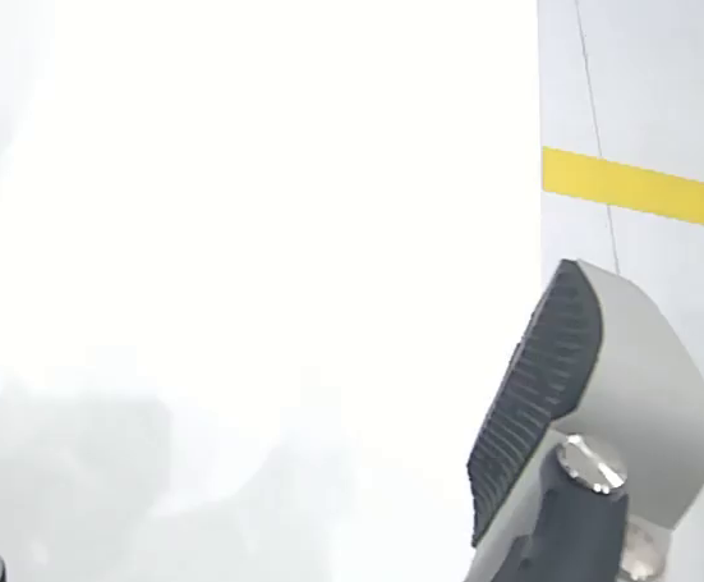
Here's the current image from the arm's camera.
Q1. depth from camera for the spot at (x=17, y=403)
Report lengths in millimeters. A rough figure will do.
A1. Close to 216 mm.

Q2. Is it the case that the spot at (x=215, y=439) is closer to the camera than the spot at (x=178, y=81)?
A2. yes

Q3. Does the spot at (x=205, y=306) lie beyond 190 mm of the camera?
A3. yes

Q4. Compute the depth of the spot at (x=59, y=120) in camera coordinates. Report lengths in millimeters. A rough figure will do.
A4. It's 260 mm away.

Q5. the camera and the spot at (x=58, y=70) more than 600 mm apart?
A5. no

Q6. How much distance separates the camera from the spot at (x=295, y=354) in millimeters? A rough figure will do.
A6. Roughly 251 mm.

